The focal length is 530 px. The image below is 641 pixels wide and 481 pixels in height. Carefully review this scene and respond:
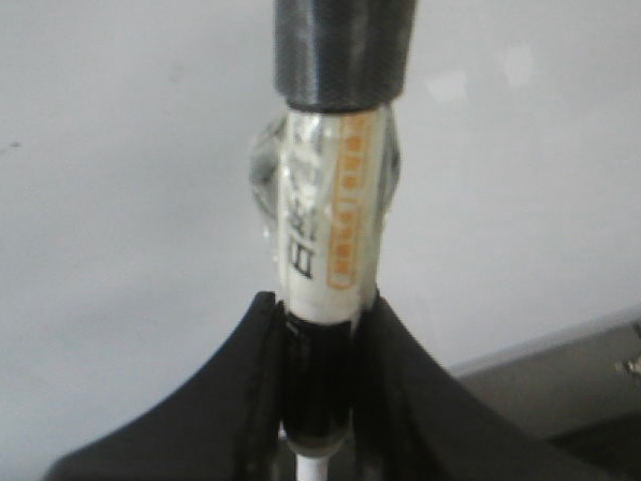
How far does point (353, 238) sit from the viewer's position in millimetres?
91

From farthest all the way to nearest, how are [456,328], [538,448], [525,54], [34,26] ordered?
[456,328] → [525,54] → [34,26] → [538,448]

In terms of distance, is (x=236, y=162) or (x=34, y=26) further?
(x=236, y=162)

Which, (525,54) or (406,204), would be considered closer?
(525,54)

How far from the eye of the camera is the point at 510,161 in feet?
0.76

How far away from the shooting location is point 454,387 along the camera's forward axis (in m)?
0.08

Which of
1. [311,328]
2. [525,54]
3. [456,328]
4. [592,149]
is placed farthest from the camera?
[456,328]

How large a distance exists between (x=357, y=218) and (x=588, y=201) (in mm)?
217

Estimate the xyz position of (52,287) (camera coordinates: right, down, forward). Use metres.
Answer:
(-0.115, 0.020, 0.230)

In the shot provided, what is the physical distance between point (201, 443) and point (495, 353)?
0.34 m

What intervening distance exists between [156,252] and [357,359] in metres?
0.14

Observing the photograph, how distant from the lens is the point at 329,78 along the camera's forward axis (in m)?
0.07

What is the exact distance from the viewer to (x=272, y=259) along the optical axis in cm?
24.7

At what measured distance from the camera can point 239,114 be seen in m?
0.18

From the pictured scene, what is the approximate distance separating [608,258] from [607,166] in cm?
8.3

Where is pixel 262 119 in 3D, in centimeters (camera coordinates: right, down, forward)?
(-2.1, -4.4, 18.8)

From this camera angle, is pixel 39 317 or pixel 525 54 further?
pixel 39 317

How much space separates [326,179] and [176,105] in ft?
0.36

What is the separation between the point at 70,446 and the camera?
13.30 inches

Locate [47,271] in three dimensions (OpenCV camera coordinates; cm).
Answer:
(-11.3, 1.3, 22.2)

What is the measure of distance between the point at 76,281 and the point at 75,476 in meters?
0.20

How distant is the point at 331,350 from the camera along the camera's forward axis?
0.10 metres

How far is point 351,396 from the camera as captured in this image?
0.363ft
